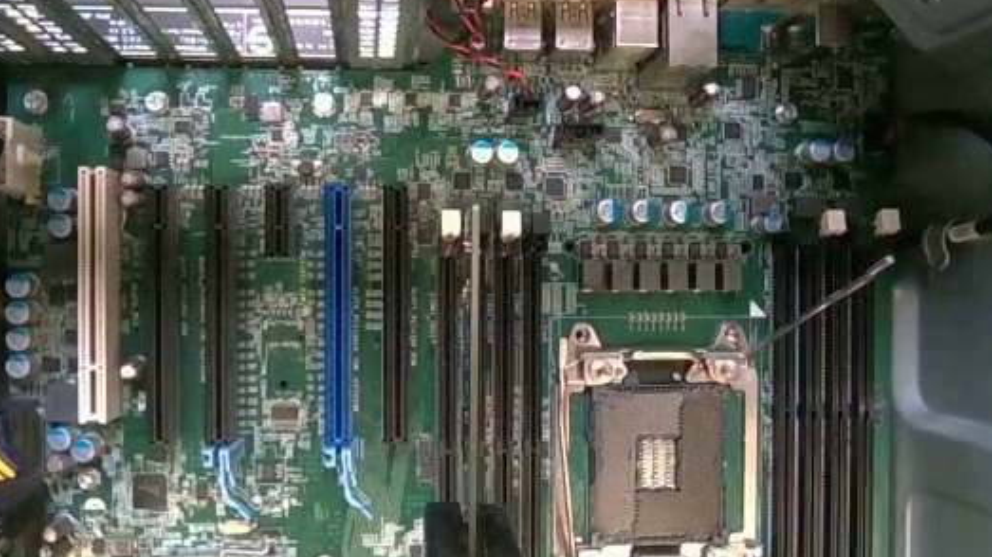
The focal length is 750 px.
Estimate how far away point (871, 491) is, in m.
0.274
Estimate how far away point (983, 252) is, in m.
0.243
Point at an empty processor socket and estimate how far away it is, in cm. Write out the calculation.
Pixel: (655, 449)
Edges: (659, 385), (659, 542)
Size in pixels = 542 - 385 = 157 px
Physical size ≈ 5.8 cm
Depth = focal length · physical size / size in pixels = 750 · 5.8 / 157 = 27.7 cm
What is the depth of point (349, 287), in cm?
26.1
